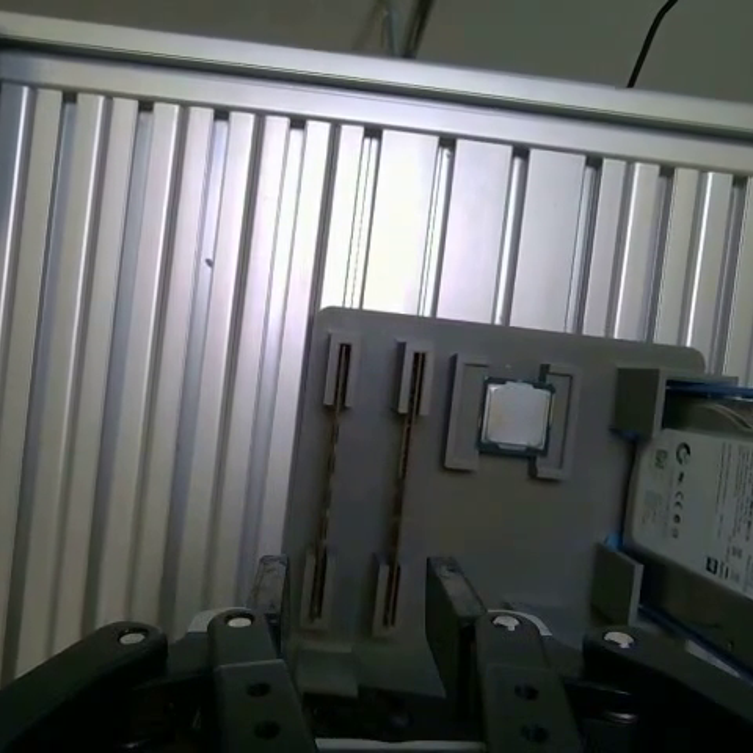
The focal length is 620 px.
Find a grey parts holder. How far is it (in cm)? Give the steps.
Pixel: (396, 383)
Edges: (292, 494), (616, 532)
Apparent size = sqrt((616 - 292)^2 + (532 - 494)^2) = 326 px
Real size ≈ 17.1 cm
Depth = focal length * real size / apparent size = 620 * 17.1 / 326 = 32.5 cm
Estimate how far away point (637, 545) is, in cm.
30.4
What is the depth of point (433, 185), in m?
0.324
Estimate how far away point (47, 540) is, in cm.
32.3
